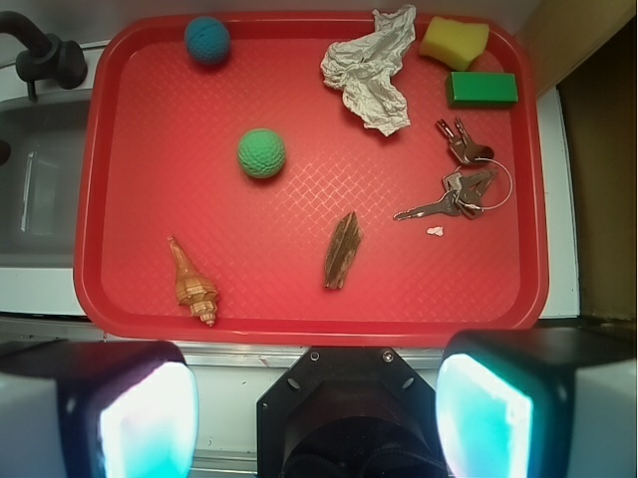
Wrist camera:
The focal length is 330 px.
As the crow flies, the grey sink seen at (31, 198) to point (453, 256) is forty-three centimetres.
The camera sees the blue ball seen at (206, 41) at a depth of twenty-nine centimetres.
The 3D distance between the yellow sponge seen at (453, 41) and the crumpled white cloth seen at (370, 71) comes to nine centimetres.
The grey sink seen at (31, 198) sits thirty-three centimetres from the camera.
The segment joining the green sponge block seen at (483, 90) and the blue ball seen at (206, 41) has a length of twenty-seven centimetres.
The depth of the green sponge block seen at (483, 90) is thirty centimetres.
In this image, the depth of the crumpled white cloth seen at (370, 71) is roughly twenty-nine centimetres.
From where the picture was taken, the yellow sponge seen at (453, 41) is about thirty centimetres away.
